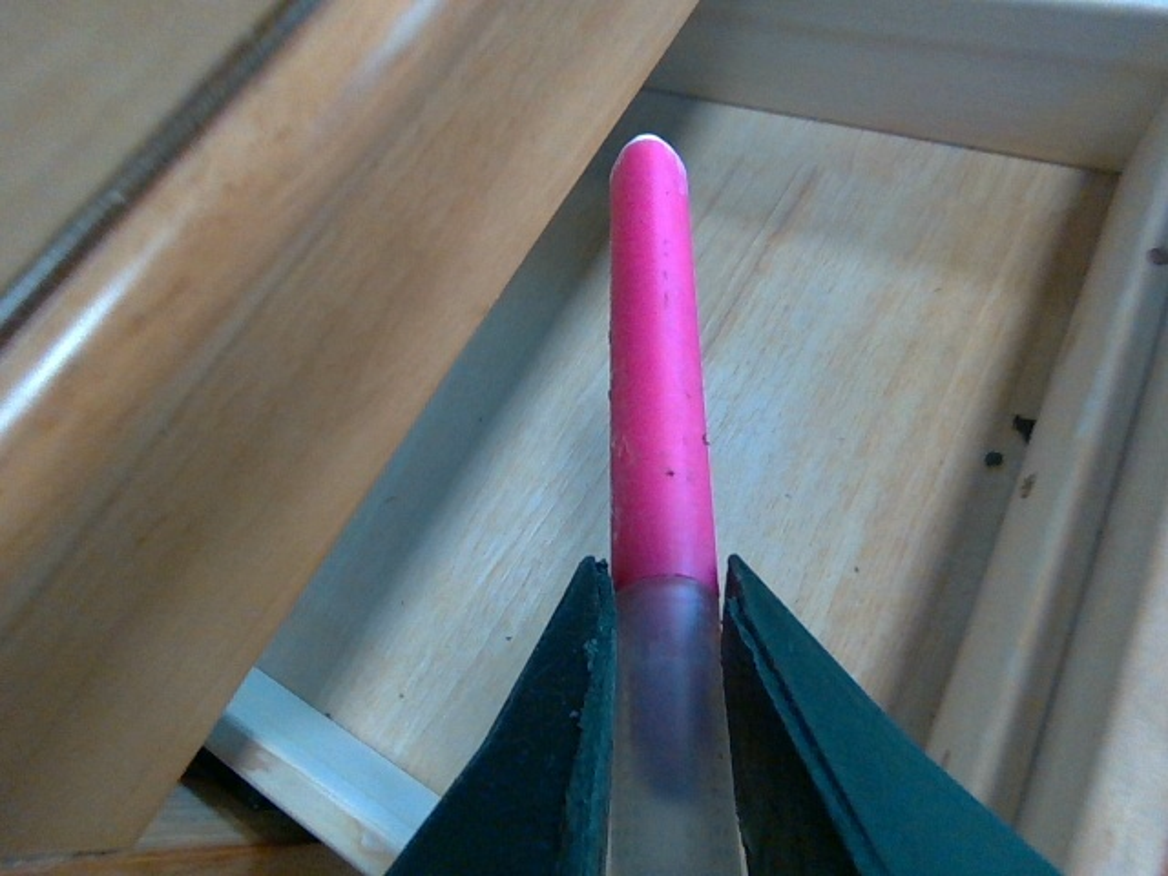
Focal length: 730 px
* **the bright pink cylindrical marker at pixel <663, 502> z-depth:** 11 cm.
